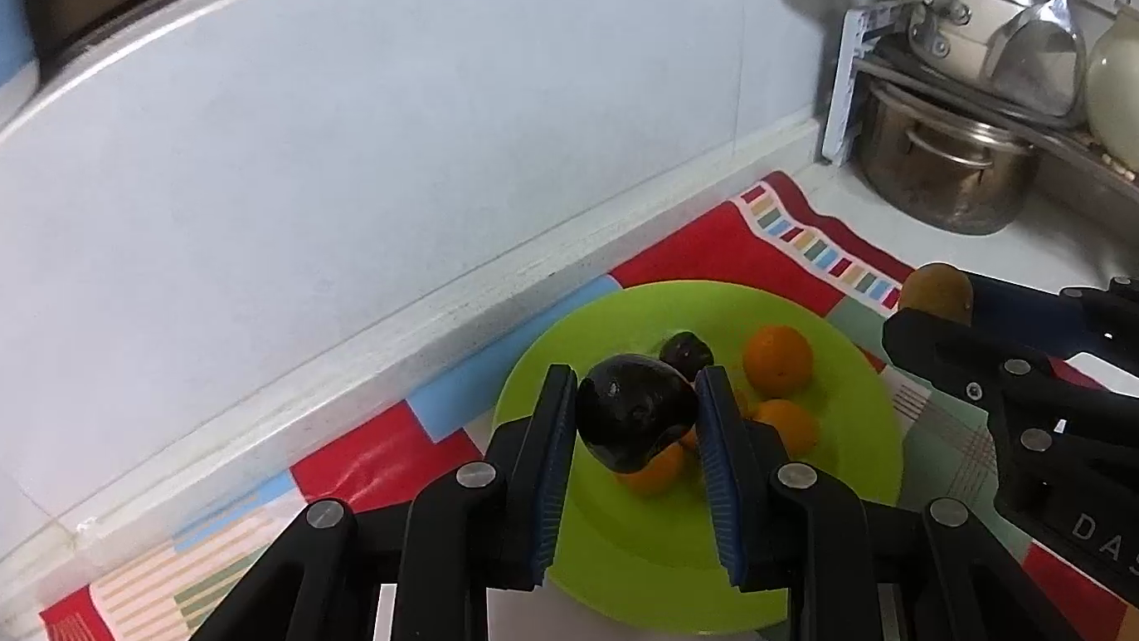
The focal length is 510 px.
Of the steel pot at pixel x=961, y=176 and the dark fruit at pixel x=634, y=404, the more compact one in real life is the dark fruit.
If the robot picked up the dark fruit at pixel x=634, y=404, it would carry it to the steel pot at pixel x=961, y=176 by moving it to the right in the frame.
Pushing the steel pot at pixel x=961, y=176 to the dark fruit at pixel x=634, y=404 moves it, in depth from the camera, closer
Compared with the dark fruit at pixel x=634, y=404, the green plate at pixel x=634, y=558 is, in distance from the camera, farther.
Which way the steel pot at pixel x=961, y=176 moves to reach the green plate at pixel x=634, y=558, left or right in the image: left.
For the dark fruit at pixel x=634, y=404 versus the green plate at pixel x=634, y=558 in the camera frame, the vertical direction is up.
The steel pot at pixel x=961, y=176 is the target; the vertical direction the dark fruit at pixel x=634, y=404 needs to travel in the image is up.
